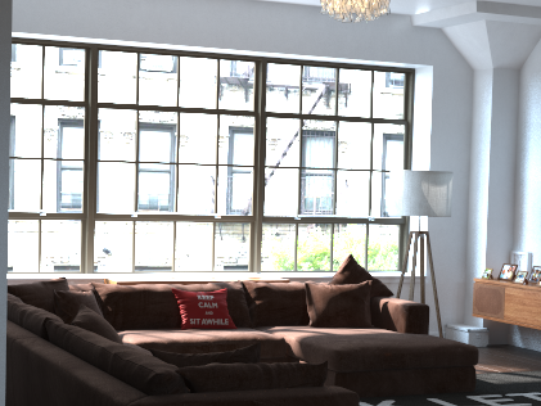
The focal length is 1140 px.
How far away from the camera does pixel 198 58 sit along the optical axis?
32.8 feet

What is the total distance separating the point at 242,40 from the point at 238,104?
0.66 m

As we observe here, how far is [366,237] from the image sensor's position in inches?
423

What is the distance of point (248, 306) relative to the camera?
882cm

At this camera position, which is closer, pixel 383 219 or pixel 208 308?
pixel 208 308

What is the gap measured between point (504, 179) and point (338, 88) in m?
1.74

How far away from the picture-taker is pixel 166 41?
31.0ft

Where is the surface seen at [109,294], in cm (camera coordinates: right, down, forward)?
(-118, 67, 829)

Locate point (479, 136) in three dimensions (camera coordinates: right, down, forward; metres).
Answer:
(1.94, -0.61, 10.65)

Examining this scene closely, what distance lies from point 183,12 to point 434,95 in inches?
101

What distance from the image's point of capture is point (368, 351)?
25.0 feet

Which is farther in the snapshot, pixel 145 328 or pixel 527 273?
pixel 527 273

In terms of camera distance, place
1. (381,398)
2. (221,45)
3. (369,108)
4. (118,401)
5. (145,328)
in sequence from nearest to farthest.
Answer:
(118,401)
(381,398)
(145,328)
(221,45)
(369,108)

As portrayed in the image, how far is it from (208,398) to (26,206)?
16.9 ft

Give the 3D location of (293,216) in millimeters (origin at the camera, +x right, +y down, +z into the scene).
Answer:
(208, 125, 10372)

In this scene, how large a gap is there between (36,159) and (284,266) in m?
2.49

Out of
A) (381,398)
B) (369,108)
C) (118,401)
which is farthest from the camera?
(369,108)

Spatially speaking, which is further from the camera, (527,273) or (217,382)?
(527,273)

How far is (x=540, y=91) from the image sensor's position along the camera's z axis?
10355 millimetres

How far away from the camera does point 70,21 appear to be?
358 inches

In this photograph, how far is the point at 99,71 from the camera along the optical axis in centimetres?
960

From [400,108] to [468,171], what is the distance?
34.4 inches

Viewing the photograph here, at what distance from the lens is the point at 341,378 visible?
7544 mm
